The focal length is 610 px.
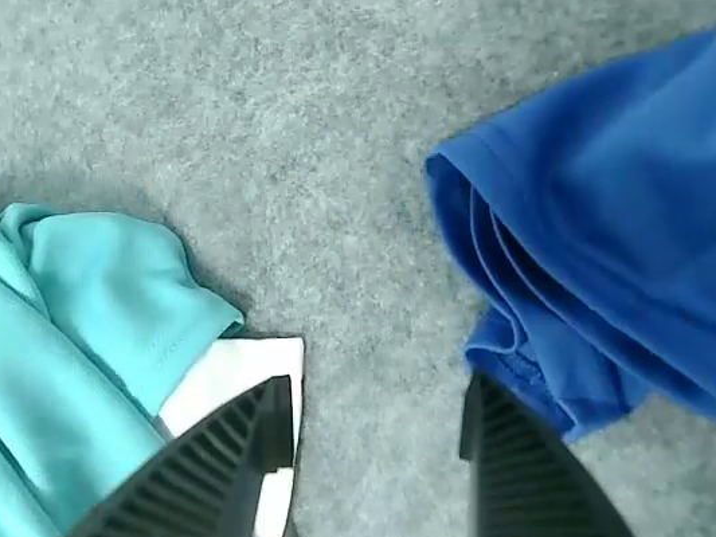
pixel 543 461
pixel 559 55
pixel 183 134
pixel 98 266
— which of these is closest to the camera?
pixel 543 461

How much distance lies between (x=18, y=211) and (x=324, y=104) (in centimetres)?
12.7

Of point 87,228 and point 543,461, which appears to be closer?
point 543,461

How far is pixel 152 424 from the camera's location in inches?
8.56

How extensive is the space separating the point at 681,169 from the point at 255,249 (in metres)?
0.147

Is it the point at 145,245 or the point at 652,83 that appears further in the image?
the point at 145,245

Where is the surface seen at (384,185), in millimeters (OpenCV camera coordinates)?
(10, -30, 223)

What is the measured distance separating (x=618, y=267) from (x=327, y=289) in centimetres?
9.9

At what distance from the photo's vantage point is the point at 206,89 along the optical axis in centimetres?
25.3

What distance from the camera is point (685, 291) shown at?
18.3 cm

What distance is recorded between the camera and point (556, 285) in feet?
0.622

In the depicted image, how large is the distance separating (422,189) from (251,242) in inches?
2.80

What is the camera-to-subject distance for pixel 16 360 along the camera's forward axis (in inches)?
8.10

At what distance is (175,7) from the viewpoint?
0.855 ft

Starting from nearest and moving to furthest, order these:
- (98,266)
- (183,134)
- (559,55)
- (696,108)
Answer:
(696,108)
(559,55)
(98,266)
(183,134)

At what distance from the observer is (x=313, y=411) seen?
8.99 inches

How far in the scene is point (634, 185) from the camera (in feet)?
0.617

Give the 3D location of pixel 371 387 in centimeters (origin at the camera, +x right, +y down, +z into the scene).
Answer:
(0.5, 4.3, 22.0)

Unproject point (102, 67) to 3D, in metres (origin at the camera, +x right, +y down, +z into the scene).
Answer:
(-0.115, -0.091, 0.273)

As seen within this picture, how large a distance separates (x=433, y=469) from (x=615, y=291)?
8.4 centimetres

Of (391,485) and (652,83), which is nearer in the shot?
(652,83)

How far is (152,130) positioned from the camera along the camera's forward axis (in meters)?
0.260

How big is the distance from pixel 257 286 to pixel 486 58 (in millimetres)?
118
